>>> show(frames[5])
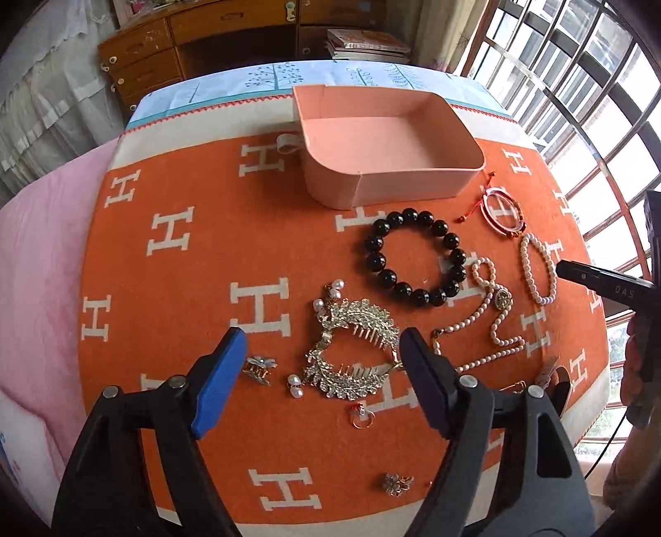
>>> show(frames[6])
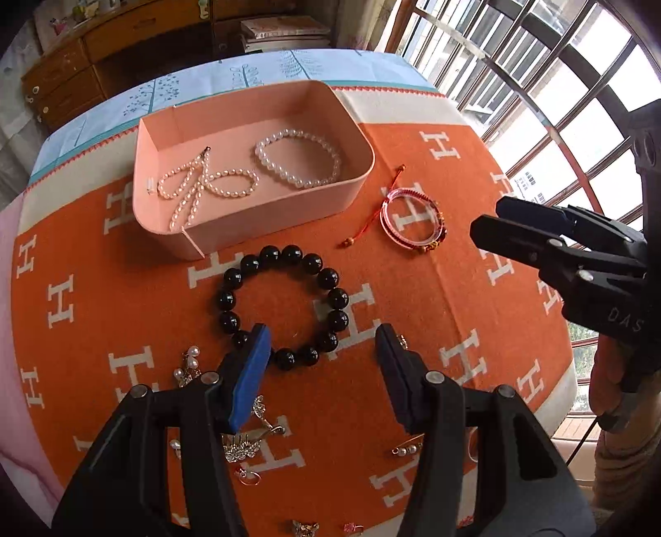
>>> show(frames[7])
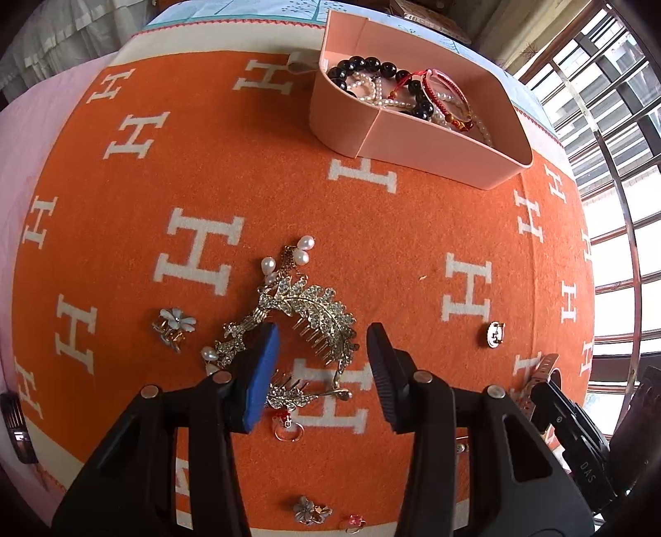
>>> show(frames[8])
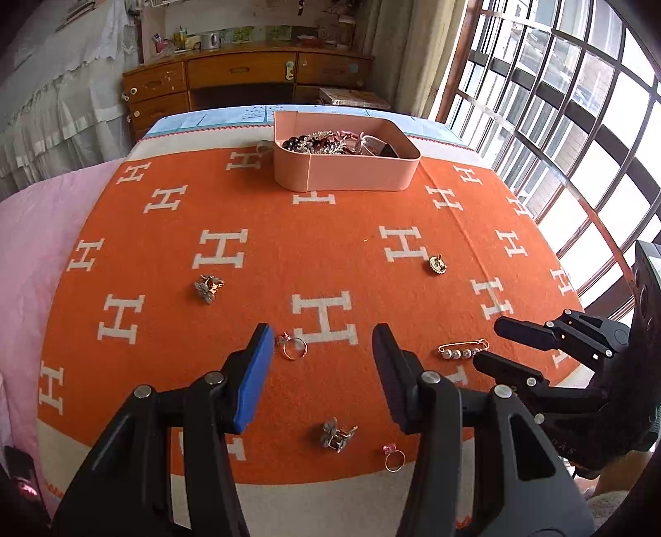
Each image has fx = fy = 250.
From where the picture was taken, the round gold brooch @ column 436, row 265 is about 22.5cm away.
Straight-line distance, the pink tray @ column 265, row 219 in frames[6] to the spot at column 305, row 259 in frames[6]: 4.0cm.
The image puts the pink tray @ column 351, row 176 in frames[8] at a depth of 26.3cm.
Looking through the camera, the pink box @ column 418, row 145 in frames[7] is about 13.6cm away.
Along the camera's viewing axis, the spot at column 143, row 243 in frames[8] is 20.2cm out.
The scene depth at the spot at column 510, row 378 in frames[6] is 18.2cm.
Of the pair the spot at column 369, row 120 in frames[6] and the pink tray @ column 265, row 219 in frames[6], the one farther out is the spot at column 369, row 120 in frames[6].
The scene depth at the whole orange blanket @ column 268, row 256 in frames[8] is 21.2cm.
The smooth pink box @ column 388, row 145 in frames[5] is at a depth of 25.0cm.
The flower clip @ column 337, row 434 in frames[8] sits 13.0cm from the camera.
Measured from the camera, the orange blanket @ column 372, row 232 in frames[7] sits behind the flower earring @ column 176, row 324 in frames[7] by 4.0cm.
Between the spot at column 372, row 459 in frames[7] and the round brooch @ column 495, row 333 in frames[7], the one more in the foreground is the spot at column 372, row 459 in frames[7].
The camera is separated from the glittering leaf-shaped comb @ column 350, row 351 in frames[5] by 17.1cm.
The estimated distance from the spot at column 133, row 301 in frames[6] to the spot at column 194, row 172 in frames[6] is 12.0cm.
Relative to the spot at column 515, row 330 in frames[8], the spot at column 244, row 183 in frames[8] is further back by 11.8cm.
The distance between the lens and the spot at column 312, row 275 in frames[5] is 19.1cm.
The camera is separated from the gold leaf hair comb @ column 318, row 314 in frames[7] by 12.9cm.
